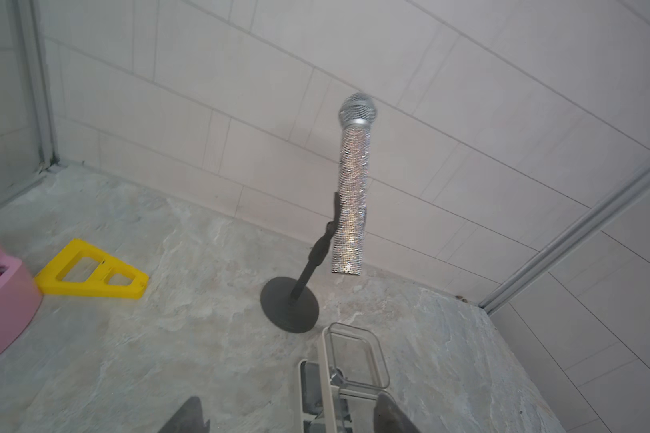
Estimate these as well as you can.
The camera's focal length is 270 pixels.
- How far away along the pointing direction is the glittery microphone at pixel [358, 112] from the gripper fingertips?
- The glittery microphone lies ahead of the gripper tips, along the gripper axis, by 32.3 cm.
- Tell me the sideways distance I'd have to cover to line up with the glittery microphone.
- With respect to the gripper tips, the lateral displacement of the glittery microphone is 8.9 cm right.
